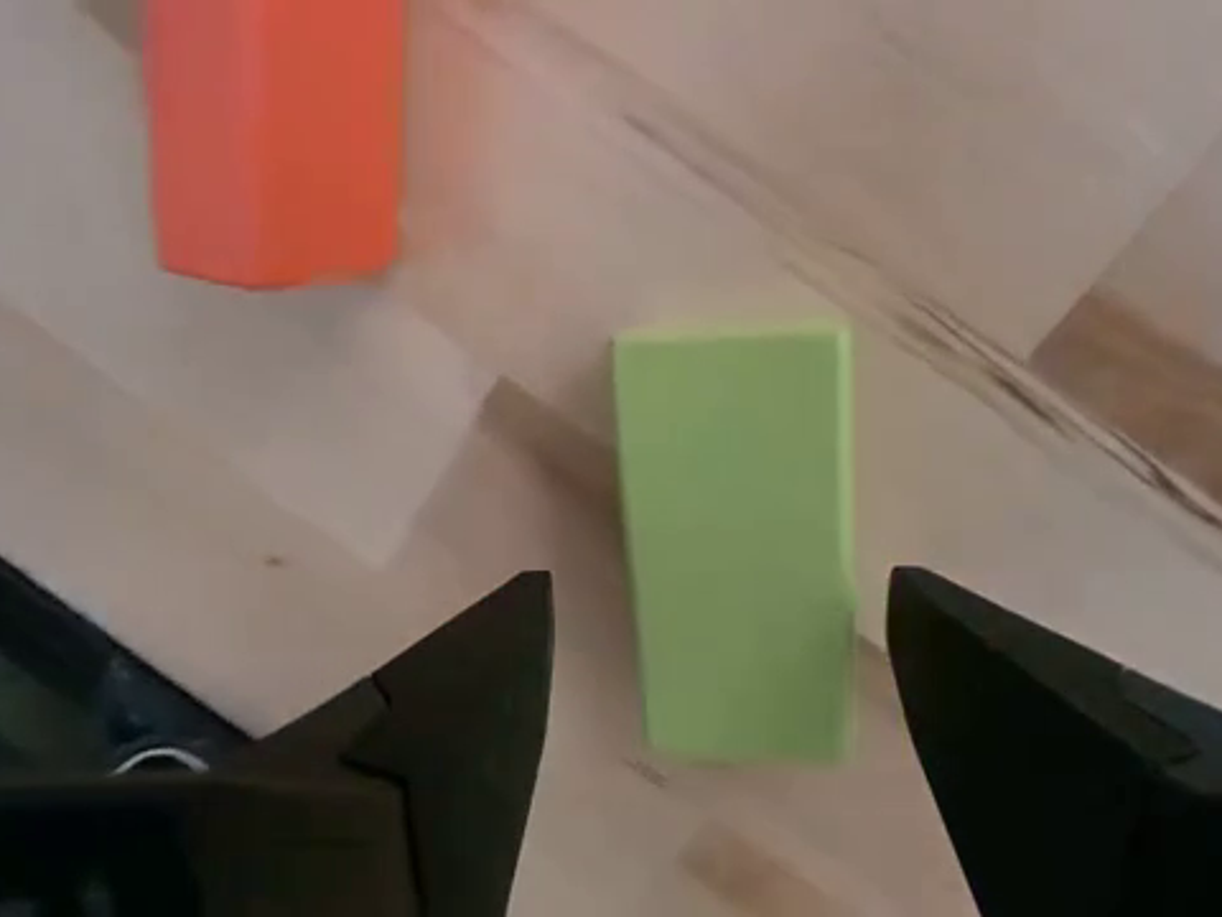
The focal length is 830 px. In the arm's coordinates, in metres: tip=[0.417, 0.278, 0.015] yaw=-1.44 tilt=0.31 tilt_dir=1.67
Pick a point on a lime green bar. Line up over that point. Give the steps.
Lime green bar: pixel (729, 393)
Where the gripper would land: (733, 600)
Gap right in the image ≈ -0.001 m
Gap up in the image ≈ 0.027 m
Image right, in the arm's axes = (cos(yaw), sin(yaw)) = (cos(-1.44), sin(-1.44)) = (0.130, -0.991)
Image up, in the arm's axes = (-sin(yaw), cos(yaw)) = (0.991, 0.130)
Move = gap right × image right + gap up × image up = -0.001 × (0.130, -0.991) + 0.027 × (0.991, 0.130) = (0.027, 0.005) m
Target = tip + move = (0.417, 0.278) + (0.027, 0.005) = (0.444, 0.283) m
Length of the move = √(0.027² + 0.005²) = 0.027 m
Lined up already (within 0.02 m)? 0.027 ≥ 0.02, so no
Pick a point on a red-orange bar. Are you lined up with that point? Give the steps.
Red-orange bar: pixel (271, 72)
Where the gripper would land: (733, 600)
Gap right in the image ≈ -0.050 m
Gap up in the image ≈ 0.063 m
Image right, in the arm's axes = (cos(yaw), sin(yaw)) = (cos(-1.44), sin(-1.44)) = (0.130, -0.991)
Image up, in the arm's axes = (-sin(yaw), cos(yaw)) = (0.991, 0.130)
Move = gap right × image right + gap up × image up = -0.050 × (0.130, -0.991) + 0.063 × (0.991, 0.130) = (0.056, 0.058) m
Target = tip + move = (0.417, 0.278) + (0.056, 0.058) = (0.473, 0.336) m
Length of the move = √(0.056² + 0.058²) = 0.081 m
Lined up (within 0.02 m)? 0.081 ≥ 0.02, so no
